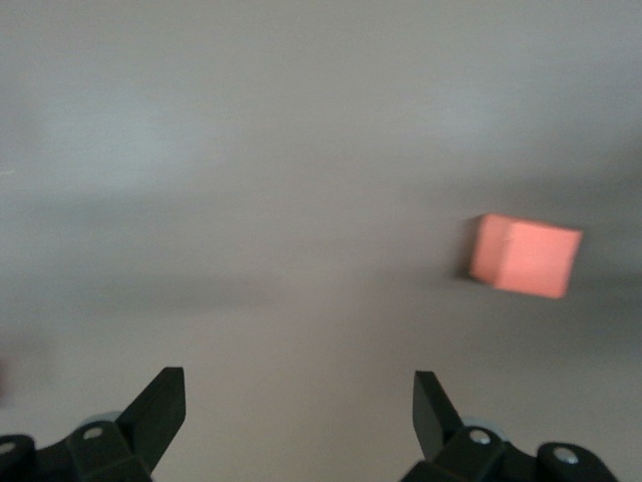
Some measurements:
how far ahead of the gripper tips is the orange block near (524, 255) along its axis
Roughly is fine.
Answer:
0.17 m
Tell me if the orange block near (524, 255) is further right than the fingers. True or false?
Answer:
True
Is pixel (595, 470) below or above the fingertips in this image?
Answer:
Below
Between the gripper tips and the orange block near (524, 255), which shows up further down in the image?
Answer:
The gripper tips
